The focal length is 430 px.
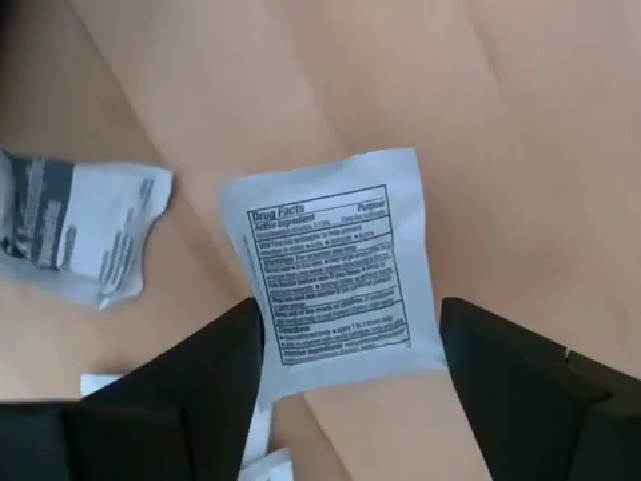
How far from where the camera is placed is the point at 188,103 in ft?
0.39

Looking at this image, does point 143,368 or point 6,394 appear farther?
point 6,394

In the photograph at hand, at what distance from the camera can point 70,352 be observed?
5.01 inches

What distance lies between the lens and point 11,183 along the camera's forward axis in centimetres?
11.2

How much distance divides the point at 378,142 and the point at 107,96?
0.07 metres

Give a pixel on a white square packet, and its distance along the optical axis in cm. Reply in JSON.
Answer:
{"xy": [341, 261], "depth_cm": 9.9}

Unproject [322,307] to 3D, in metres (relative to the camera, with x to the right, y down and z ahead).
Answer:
(0.000, 0.016, 0.101)

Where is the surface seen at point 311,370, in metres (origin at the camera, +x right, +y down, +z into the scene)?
(-0.002, 0.032, 0.106)

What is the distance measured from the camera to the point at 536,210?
12.7 cm

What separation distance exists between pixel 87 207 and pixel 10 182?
20 millimetres

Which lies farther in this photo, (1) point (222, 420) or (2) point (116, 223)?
(2) point (116, 223)

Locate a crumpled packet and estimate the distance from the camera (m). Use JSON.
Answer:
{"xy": [60, 219], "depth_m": 0.115}

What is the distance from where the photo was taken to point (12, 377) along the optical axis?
5.03 inches

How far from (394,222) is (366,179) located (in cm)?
1.2

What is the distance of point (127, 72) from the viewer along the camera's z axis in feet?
0.38

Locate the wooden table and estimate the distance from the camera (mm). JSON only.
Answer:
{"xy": [556, 159], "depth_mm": 125}

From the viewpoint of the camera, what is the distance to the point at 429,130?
4.81 inches

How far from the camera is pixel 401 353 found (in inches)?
4.21

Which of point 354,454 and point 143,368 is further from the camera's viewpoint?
point 354,454

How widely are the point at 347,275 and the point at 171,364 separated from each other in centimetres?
4.5
